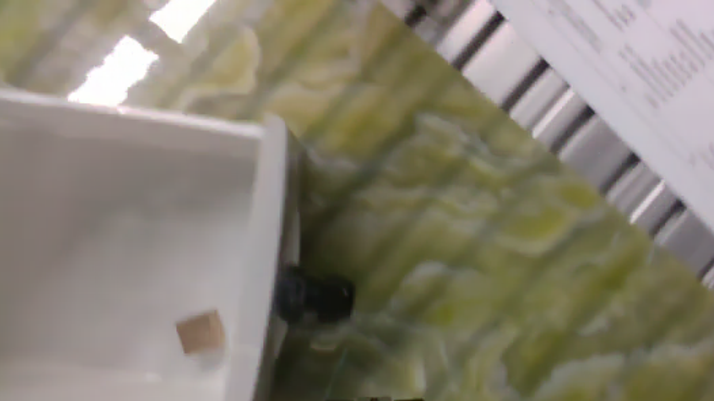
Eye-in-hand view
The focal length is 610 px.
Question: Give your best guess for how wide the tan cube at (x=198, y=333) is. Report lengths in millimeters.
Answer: 26 mm

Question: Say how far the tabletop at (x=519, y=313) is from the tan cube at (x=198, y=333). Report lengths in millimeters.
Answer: 195 mm

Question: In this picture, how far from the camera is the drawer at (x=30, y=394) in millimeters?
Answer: 329 mm

